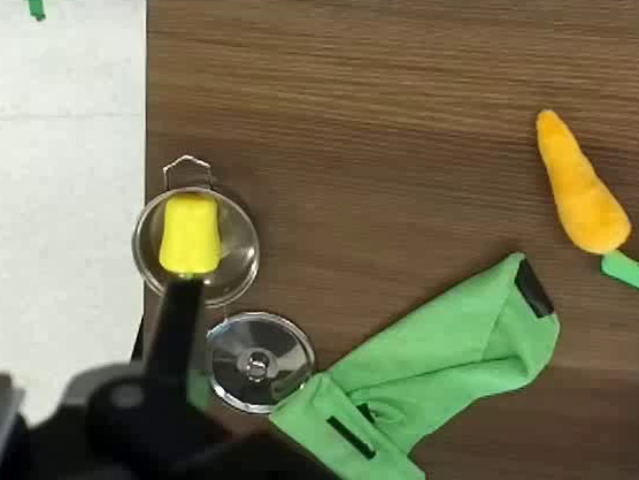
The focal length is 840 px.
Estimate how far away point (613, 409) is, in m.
0.67
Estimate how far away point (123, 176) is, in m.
1.58
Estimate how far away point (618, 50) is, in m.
0.58
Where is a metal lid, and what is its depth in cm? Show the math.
Position in the image: (263, 360)
Edge pixels: (224, 320), (288, 396)
Span in the image = √((288 - 224)² + (396 - 320)²) = 99 px
Actual span ≈ 8.5 cm
Distance from the camera = focal length · actual span / span in the image = 840 · 8.5 / 99 = 72.1 cm
